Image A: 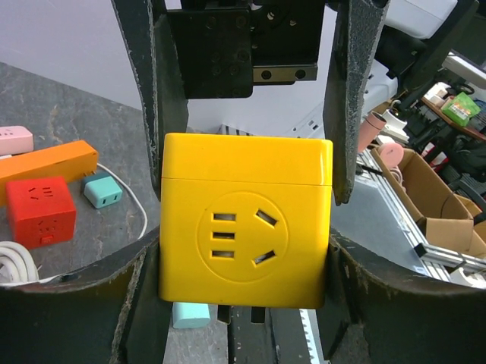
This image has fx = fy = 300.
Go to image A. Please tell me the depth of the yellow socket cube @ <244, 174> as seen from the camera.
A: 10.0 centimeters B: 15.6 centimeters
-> A
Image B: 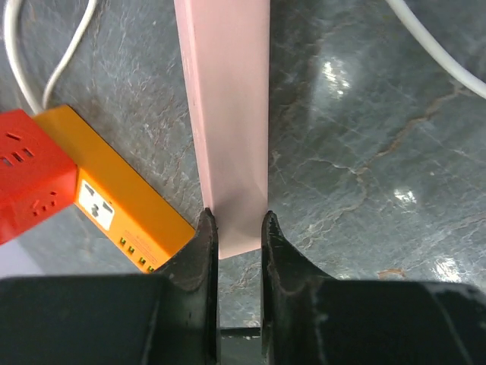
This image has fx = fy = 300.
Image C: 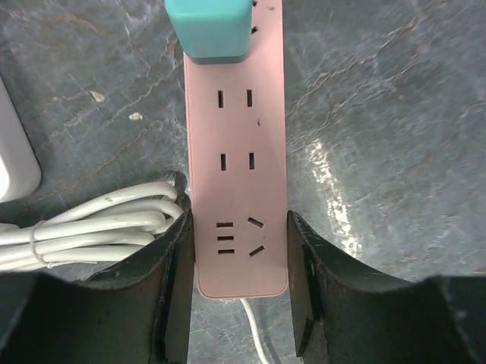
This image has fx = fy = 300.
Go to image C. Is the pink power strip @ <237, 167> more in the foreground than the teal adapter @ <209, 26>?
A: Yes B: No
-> B
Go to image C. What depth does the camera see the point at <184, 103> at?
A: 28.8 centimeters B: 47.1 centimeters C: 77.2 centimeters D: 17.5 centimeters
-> D
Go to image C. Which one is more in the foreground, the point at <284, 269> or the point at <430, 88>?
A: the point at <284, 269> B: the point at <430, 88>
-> A
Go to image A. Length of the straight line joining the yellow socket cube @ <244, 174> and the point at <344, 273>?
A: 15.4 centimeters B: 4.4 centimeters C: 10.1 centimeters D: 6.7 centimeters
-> B
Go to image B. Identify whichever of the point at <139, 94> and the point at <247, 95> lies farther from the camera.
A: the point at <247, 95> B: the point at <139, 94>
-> B
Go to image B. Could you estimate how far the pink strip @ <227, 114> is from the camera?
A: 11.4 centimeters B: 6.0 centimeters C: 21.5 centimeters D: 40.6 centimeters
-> A
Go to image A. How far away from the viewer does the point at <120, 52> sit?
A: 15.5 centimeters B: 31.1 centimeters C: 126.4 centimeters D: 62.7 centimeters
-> D
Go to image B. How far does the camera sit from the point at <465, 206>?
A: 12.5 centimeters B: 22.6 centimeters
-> A
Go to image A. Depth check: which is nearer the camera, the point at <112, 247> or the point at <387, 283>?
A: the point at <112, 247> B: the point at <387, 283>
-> B
